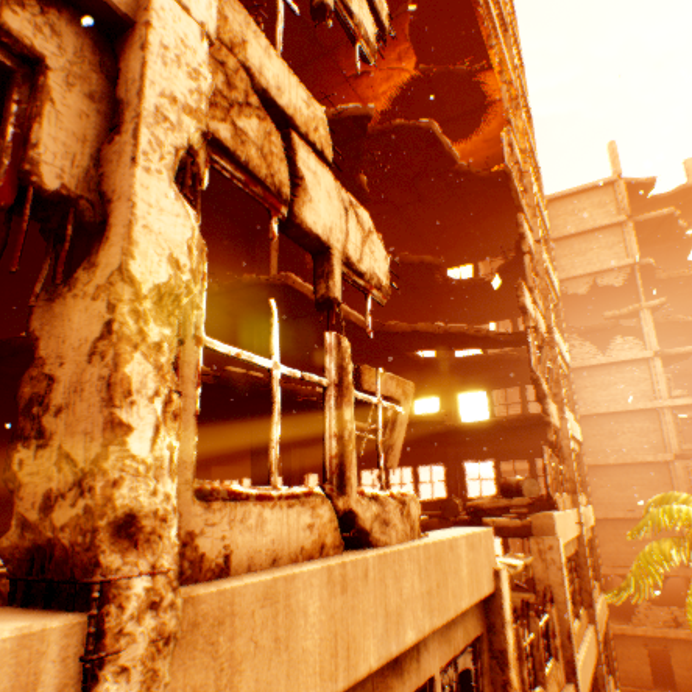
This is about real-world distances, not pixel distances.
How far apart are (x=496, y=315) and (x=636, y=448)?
49.7ft

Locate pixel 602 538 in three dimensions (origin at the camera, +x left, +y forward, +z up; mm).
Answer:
(-15310, 28955, -11535)

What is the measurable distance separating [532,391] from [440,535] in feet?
101

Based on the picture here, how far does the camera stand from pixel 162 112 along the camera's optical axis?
7.09 feet

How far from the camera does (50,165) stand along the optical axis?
190 cm

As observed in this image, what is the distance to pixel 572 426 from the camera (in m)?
16.8

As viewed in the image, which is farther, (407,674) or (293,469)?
(293,469)

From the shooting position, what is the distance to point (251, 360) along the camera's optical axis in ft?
9.33

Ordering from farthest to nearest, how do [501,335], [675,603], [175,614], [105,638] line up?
[675,603]
[501,335]
[175,614]
[105,638]

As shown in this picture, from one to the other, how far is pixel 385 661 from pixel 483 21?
17164 millimetres

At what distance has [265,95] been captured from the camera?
3353 mm

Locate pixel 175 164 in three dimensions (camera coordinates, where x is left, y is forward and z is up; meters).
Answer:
(0.73, 2.19, 0.77)

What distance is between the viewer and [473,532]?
5128 mm

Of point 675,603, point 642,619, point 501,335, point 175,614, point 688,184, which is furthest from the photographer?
point 688,184

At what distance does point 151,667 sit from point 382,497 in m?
2.31

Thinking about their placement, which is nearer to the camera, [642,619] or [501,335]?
[501,335]

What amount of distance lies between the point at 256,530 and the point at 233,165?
2048mm

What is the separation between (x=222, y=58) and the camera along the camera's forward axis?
2.98 meters

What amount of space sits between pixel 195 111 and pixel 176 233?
25.8 inches

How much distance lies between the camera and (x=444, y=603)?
4118 mm

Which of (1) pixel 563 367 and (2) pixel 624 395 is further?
(2) pixel 624 395

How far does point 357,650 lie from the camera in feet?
9.30

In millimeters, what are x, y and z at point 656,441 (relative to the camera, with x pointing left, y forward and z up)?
(-18400, 28897, -5724)
